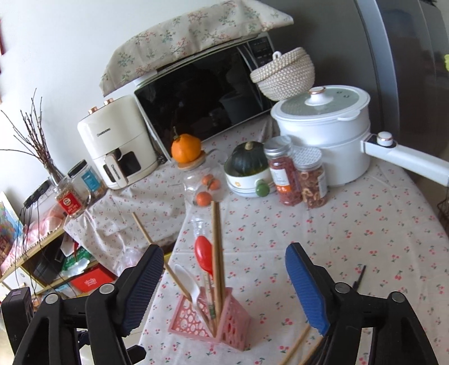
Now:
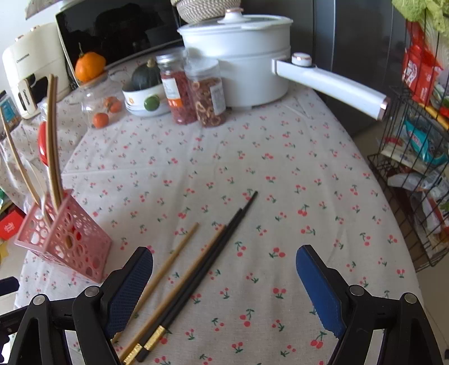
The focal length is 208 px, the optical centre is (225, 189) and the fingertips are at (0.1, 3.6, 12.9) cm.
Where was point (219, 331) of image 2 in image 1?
out of view
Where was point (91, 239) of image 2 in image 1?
[239, 320]
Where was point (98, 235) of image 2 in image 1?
[243, 315]
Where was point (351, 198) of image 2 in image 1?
[430, 258]
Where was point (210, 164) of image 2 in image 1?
[325, 245]
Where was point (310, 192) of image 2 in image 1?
[402, 259]
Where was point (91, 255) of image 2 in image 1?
[239, 332]
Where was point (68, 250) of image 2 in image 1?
[228, 334]
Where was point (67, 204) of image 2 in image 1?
[229, 300]
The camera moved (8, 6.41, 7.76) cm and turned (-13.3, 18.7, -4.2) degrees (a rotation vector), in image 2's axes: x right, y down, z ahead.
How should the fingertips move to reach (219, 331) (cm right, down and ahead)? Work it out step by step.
Same point in image 1: out of view, so can't triangulate
Depth by eye ≈ 16.5 cm
Right of the camera ≈ -0.6 cm
Down from the camera ≈ 13.7 cm
Offset = (right, down, depth) - fingertips = (-0.6, 13.7, 16.5) - (0.1, 3.6, 12.9) = (-0.7, 10.1, 3.6) cm
Between the fingers? no
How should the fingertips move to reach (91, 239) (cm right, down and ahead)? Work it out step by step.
Same point in image 1: (239, 320)
Lens distortion: too large to triangulate
Depth by eye ≈ 20.5 cm
Right of the camera ≈ -15.9 cm
Down from the camera ≈ 6.0 cm
Offset = (right, down, depth) - fingertips = (-15.9, 6.0, 20.5) - (0.1, 3.6, 12.9) = (-16.0, 2.4, 7.6) cm
Between the fingers? no
